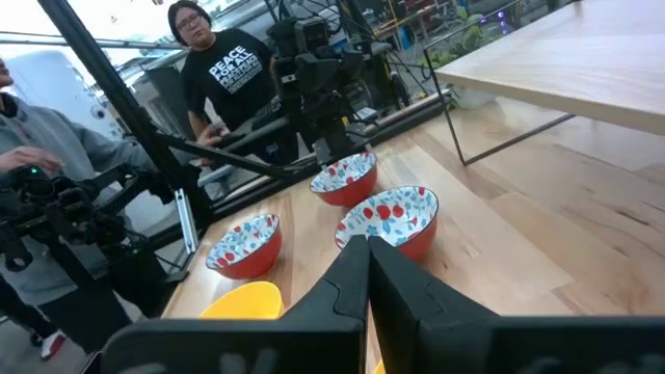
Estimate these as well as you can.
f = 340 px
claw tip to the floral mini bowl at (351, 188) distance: 15.6 in
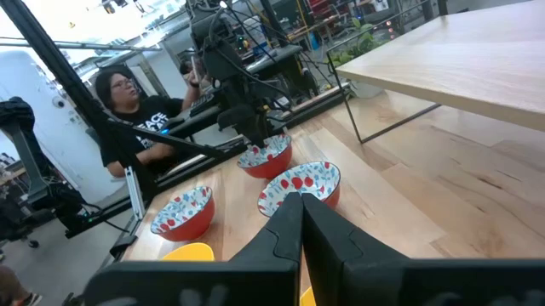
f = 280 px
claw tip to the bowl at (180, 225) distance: 14.6 in
